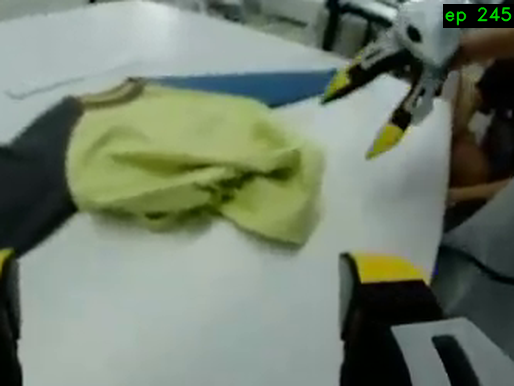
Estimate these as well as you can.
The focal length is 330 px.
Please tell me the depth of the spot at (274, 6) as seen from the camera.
I'd say 435.1cm.
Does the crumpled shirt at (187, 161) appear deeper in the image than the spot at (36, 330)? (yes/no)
Yes
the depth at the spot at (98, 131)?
Depth: 34.7cm.
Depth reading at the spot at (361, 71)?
About 36.3cm.
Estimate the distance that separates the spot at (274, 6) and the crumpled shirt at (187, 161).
About 486.3cm, straight-line.
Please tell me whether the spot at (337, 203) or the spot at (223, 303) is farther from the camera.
Probably the spot at (337, 203).
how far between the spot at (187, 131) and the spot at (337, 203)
Estimated: 19.6cm.
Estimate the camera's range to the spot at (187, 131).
I'd estimate 38.8cm.
